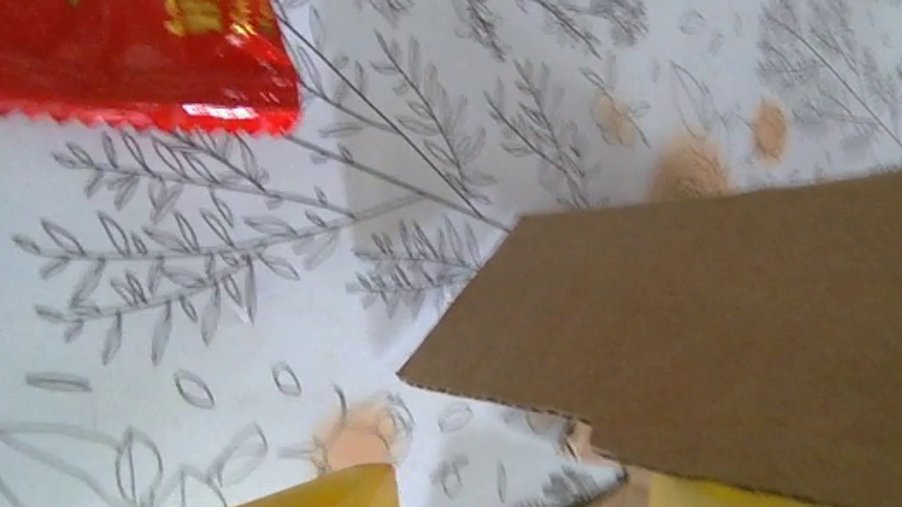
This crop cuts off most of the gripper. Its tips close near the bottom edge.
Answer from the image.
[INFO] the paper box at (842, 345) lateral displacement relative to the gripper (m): 0.041 right
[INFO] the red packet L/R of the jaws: left
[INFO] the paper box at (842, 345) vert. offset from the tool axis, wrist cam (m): 0.023 up
